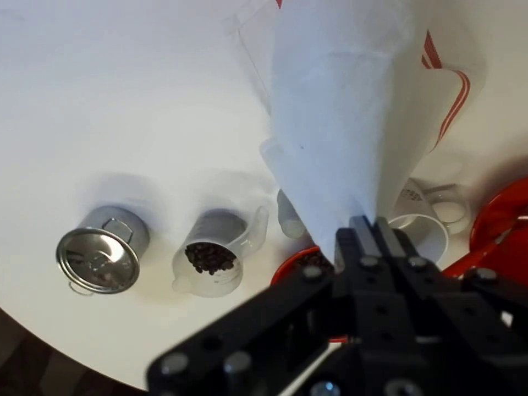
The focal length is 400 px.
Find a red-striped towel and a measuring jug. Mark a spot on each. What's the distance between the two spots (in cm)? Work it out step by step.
Red-striped towel: pixel (336, 115), depth ≈ 17.2 cm
Measuring jug: pixel (218, 229), depth ≈ 48.7 cm
Offset in the image plane ≈ 13.1 cm
Depth offset = 48.7 - 17.2 = 31.5 cm
Total distance = √(offset in the image plane² + depth offset²) = √(13.1² + 31.5²) = 34.1 cm
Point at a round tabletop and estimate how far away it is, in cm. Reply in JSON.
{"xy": [51, 137], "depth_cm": 48.2}
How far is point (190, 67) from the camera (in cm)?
44.3
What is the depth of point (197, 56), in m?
0.436
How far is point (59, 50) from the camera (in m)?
0.434
